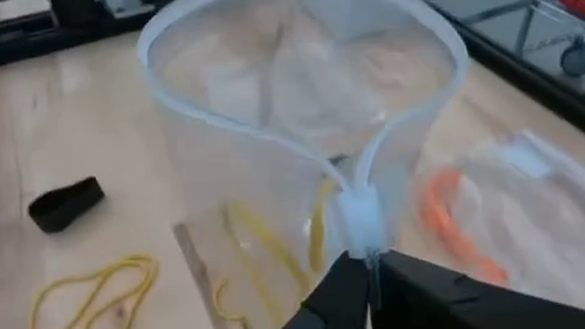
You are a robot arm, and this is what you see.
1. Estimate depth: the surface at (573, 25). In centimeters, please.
It's 126.8 centimetres away.
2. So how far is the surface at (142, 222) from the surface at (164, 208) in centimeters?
Estimated: 2.0 centimetres.
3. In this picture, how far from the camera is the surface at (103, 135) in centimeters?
It's 43.7 centimetres away.
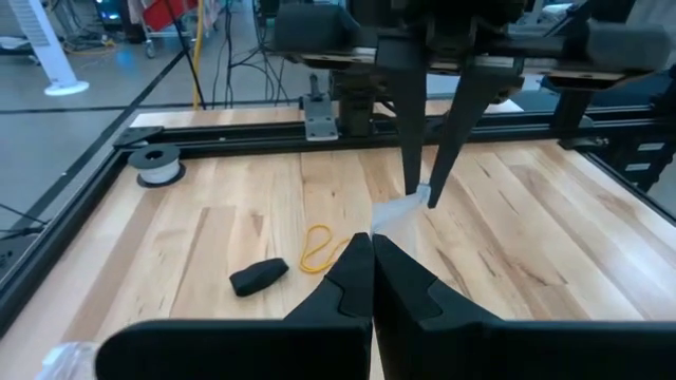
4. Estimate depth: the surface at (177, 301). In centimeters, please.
It's 33.0 centimetres away.
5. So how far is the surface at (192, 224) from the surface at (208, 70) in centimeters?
Estimated: 304.6 centimetres.
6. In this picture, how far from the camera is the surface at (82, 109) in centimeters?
It's 252.1 centimetres away.
